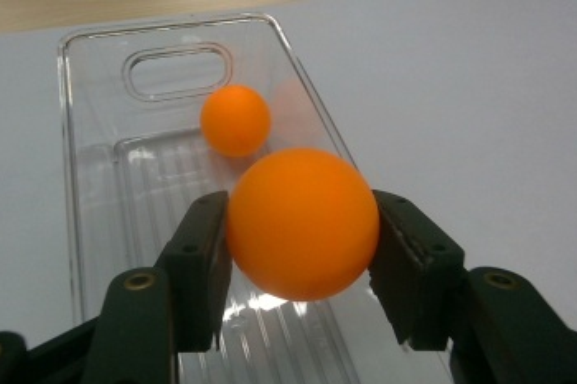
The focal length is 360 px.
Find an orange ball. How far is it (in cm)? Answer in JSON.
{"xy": [236, 117], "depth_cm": 19.0}
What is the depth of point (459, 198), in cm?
22.3
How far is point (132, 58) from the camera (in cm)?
17.6
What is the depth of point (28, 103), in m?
0.226
